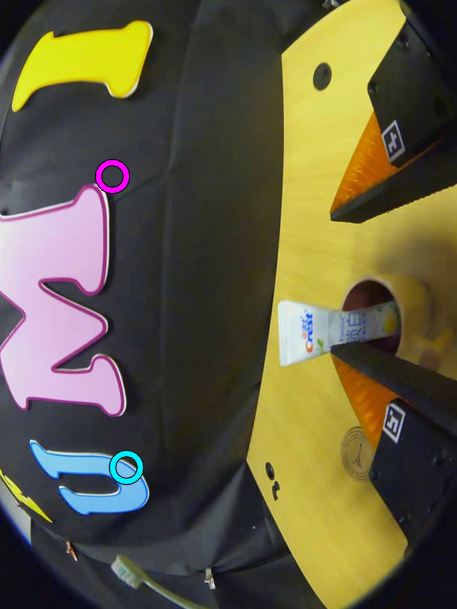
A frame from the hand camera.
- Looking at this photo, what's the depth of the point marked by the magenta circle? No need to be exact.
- approximately 26 cm
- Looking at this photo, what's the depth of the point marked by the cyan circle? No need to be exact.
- approximately 40 cm
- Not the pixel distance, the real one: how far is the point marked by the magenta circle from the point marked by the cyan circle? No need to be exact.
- approximately 55 cm
